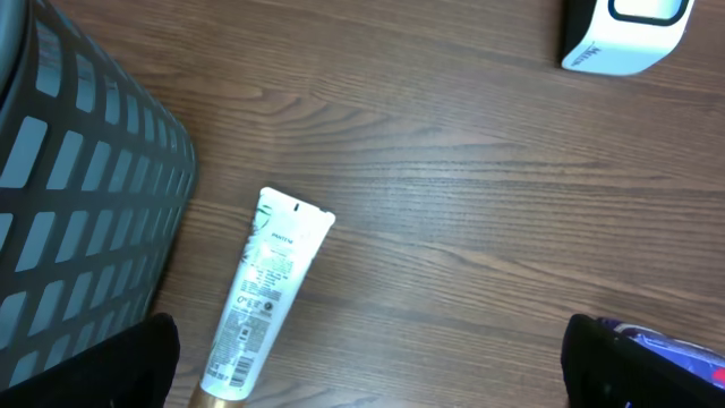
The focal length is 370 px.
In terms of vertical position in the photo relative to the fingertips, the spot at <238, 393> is further down.
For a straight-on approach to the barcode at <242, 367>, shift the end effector 4.2 inches to the left and 7.9 inches down.
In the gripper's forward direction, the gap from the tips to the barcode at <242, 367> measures 6.2 inches.
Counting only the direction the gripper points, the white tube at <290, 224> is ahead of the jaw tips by 9.5 inches.
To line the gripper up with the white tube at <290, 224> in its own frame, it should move 2.8 inches to the left and 4.0 inches down.
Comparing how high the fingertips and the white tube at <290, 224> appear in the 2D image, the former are lower.
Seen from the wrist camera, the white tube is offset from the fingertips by 2.8 inches to the left.
